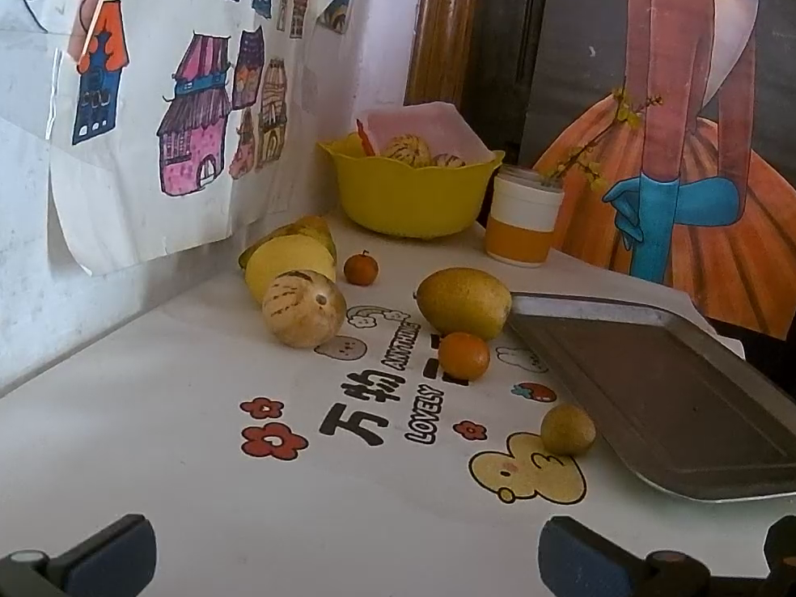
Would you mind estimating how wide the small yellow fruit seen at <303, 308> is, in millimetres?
49 millimetres
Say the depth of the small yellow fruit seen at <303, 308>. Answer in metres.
0.35 metres
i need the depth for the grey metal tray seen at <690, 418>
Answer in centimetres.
35 centimetres
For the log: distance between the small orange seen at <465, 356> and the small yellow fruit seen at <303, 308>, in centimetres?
10 centimetres
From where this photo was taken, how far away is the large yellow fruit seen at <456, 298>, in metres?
0.40 metres
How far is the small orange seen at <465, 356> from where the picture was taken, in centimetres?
36 centimetres
